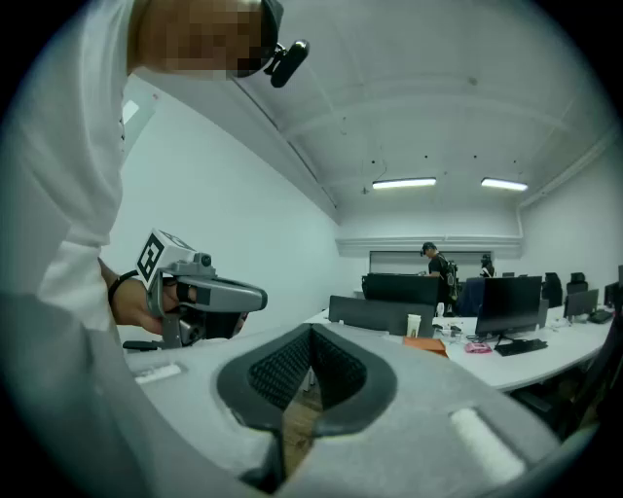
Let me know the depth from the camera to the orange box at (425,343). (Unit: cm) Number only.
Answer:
67.3
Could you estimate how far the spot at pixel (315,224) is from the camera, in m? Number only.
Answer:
2.997
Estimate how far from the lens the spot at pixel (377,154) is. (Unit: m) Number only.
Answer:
2.531
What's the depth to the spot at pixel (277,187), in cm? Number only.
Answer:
197.0
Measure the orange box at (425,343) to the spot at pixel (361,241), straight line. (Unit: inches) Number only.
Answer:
132.3
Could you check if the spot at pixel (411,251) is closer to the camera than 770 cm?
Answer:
Yes
